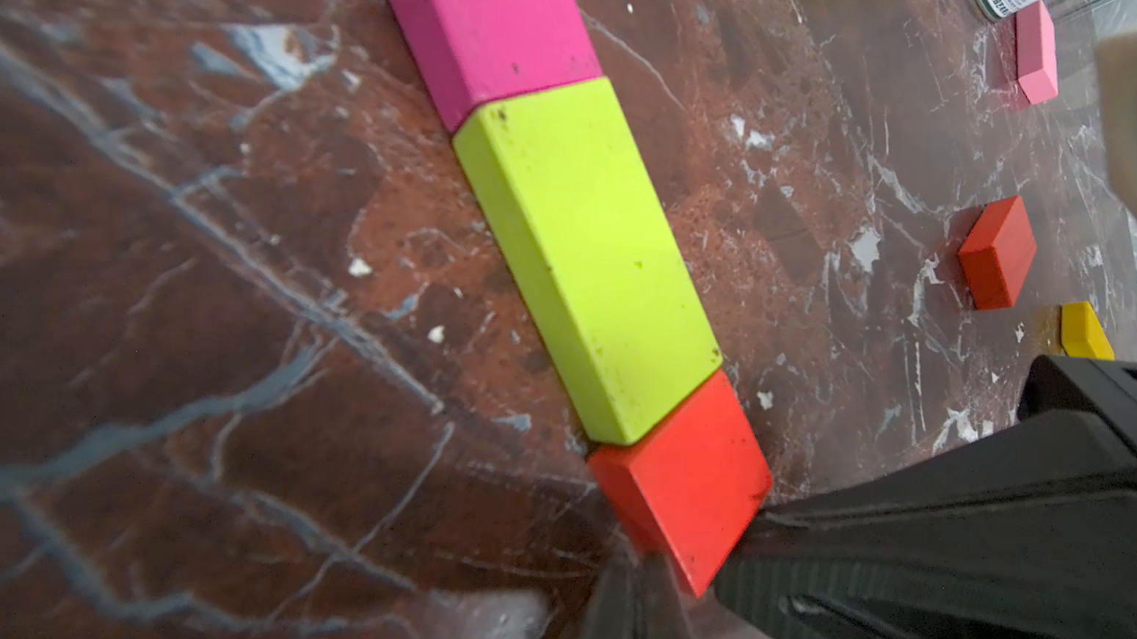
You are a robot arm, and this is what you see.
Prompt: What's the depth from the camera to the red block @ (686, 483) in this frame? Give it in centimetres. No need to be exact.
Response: 9 centimetres, roughly.

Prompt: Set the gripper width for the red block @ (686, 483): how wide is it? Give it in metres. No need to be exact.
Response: It measures about 0.03 metres.

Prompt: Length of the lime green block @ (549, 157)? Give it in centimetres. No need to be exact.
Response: around 6 centimetres

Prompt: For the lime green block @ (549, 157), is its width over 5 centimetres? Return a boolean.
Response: false

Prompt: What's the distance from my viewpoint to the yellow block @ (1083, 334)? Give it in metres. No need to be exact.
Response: 0.31 metres or so.

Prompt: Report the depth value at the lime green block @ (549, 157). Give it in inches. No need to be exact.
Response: Estimated at 3 inches.

